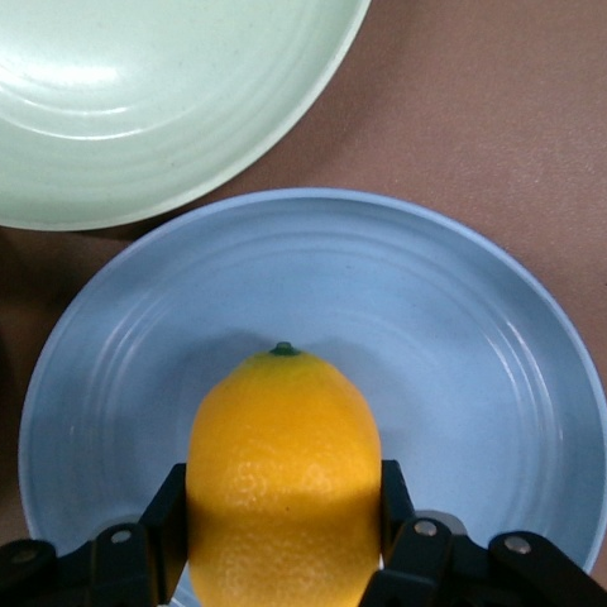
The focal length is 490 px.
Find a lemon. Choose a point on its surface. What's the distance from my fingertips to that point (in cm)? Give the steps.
Where the fingertips would meet: at (285, 483), depth ≈ 16.4 cm
Lemon: at (285, 464), depth ≈ 12.4 cm
Ahead = object depth - fingertip depth = 12.4 - 16.4 = -4.0 cm
Right of the fingertips ≈ 0.2 cm
Down from the fingertips ≈ -1.9 cm
Total distance = sqrt(ahead^2 + right^2 + down^2) = sqrt((-4.0)^2 + 0.2^2 + (-1.9)^2) = 4.4 cm
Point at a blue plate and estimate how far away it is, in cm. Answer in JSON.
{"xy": [473, 372], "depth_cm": 17.2}
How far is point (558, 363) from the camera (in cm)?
15.9
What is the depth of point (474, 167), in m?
0.168
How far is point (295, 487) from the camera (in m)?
0.123
